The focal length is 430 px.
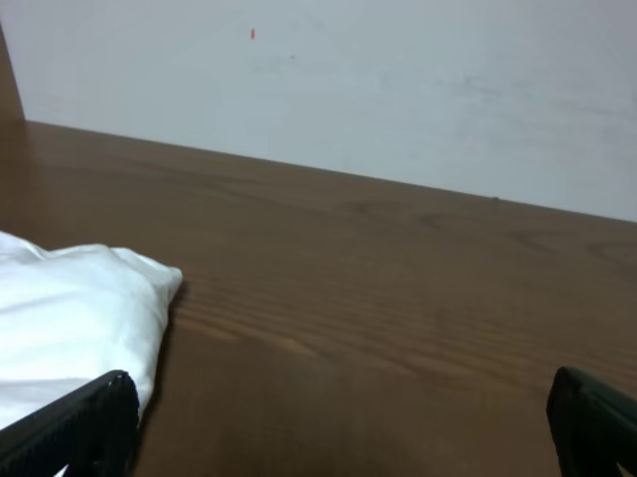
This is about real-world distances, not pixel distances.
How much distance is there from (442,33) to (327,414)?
454mm

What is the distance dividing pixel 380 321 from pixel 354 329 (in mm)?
25

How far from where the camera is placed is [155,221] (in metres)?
0.461

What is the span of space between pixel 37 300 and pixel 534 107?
0.558 m

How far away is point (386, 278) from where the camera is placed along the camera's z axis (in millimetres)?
415

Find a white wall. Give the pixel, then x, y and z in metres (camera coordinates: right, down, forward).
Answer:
(439,92), at (0.156, -0.188, 0.546)

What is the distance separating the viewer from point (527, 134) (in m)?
0.552

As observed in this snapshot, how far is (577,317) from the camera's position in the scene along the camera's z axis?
0.391 meters

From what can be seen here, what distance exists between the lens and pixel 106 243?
1.373 feet

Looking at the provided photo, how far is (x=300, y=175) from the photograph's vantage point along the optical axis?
601mm

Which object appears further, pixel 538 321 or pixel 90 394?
pixel 538 321

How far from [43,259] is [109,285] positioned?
0.059 metres

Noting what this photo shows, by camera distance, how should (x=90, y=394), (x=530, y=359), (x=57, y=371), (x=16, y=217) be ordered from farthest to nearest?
1. (x=16, y=217)
2. (x=530, y=359)
3. (x=57, y=371)
4. (x=90, y=394)

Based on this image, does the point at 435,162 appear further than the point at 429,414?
Yes

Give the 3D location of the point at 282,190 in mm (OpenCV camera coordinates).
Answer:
(-46, -62, 554)

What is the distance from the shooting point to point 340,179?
601mm

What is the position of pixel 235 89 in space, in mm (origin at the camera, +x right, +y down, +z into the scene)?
(-113, -204, 594)

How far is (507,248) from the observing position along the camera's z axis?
48.9 cm
